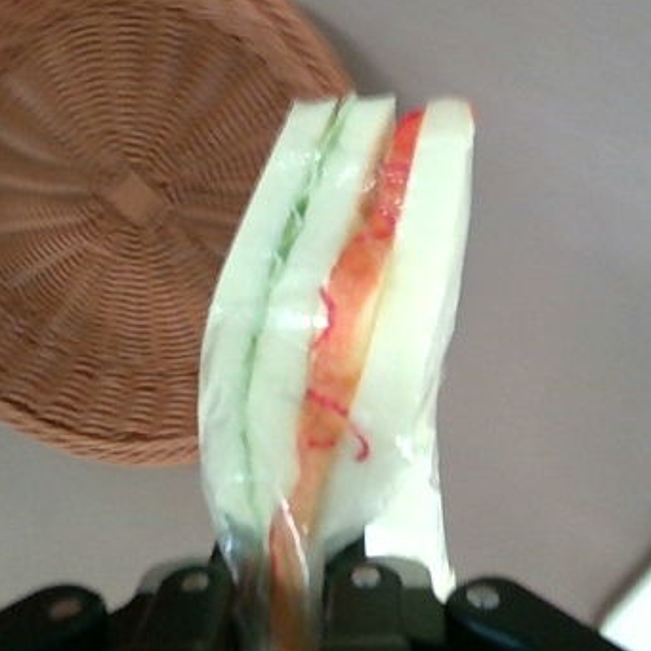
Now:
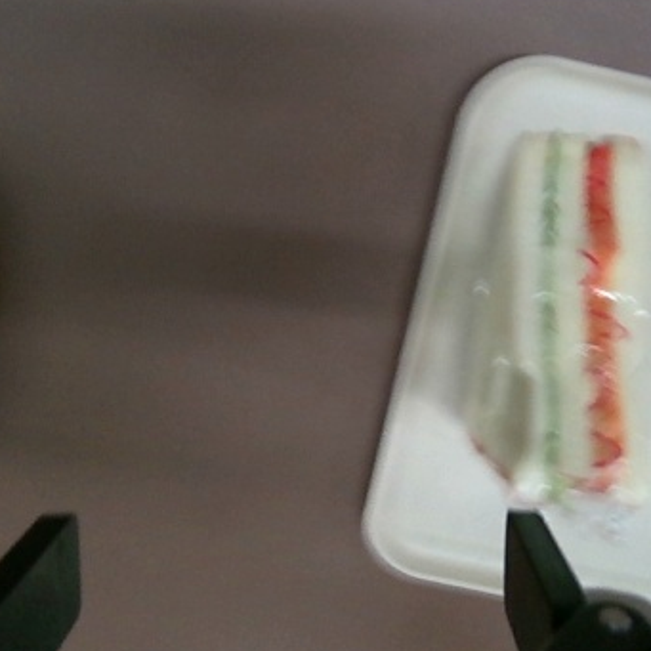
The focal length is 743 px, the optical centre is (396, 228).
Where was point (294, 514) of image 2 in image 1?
[551, 594]
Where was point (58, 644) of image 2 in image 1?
on the gripper
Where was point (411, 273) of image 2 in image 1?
out of view
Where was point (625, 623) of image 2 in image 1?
on the gripper
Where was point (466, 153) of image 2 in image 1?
out of view
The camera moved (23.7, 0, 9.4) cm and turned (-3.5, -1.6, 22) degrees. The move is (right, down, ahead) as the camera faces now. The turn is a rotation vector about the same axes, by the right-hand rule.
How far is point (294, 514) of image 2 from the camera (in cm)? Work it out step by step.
Same point in image 1: (551, 594)
Lens distortion: small
Without the rotation = (551, 594) rotated by (3.5, 1.6, -22) degrees = (684, 457)
Shift in x = 684 - 294 = 390 px
Pixels from centre = 684 - 396 = 288 px
Depth = (focal length · move right - pixels from centre · move ahead) / shift = (743 · 23.7 - 288 · 9.4) / 390 = (17609.1 - 2707.2) / 390 = 14901.9 / 390 = 38.2 cm
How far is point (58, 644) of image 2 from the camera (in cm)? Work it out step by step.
Same point in image 1: it moves with the camera, so can't triangulate
Depth by eye ≈ 13.3 cm
